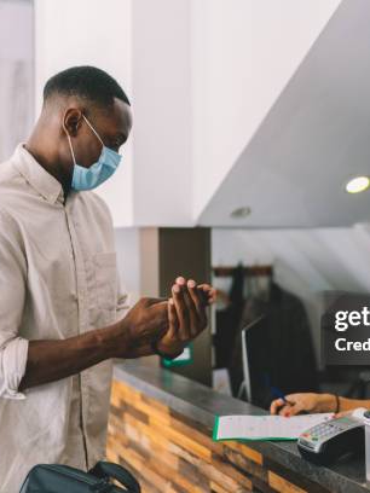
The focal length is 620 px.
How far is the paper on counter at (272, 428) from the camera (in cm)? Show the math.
Edges: (214, 421), (331, 419)
Physical size across the view ≈ 32.7 cm
Size in pixels = √((331 − 214)² + (421 − 419)²) = 117 px
Distance = focal length × physical size / size in pixels = 620 × 32.7 / 117 = 173.3 cm
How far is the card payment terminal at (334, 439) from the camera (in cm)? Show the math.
Edges: (298, 450), (364, 426)
Physical size across the view ≈ 16.7 cm
Size in pixels = √((364 − 298)² + (450 − 426)²) = 70 px
Distance = focal length × physical size / size in pixels = 620 × 16.7 / 70 = 147.9 cm
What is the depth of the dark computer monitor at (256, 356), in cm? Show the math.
Edges: (261, 315), (261, 407)
Physical size across the view ≈ 34.0 cm
Size in pixels = 407 − 315 = 92 px
Distance = focal length × physical size / size in pixels = 620 × 34.0 / 92 = 229.1 cm
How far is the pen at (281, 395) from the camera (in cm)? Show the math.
Edges: (271, 386), (289, 404)
Physical size across the view ≈ 7.6 cm
Size in pixels = √((289 − 271)² + (404 − 386)²) = 25 px
Distance = focal length × physical size / size in pixels = 620 × 7.6 / 25 = 188.5 cm
